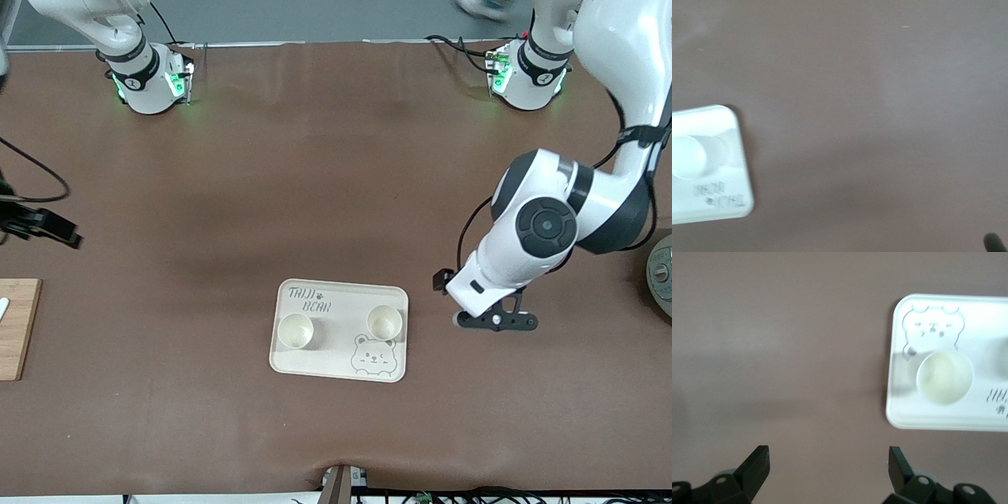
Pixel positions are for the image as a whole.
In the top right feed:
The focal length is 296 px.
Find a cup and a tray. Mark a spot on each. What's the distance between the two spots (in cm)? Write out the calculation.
Cup: at (688, 156), depth ≈ 51.7 cm
Tray: at (730, 134), depth ≈ 56.5 cm
Offset in the image plane ≈ 6.8 cm
Depth offset = 56.5 - 51.7 = 4.8 cm
Total distance = sqrt(offset in the image plane^2 + depth offset^2) = sqrt(6.8^2 + 4.8^2) = 8.3 cm
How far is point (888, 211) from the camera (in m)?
0.550
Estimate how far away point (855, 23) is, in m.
0.511
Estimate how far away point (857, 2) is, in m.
0.506
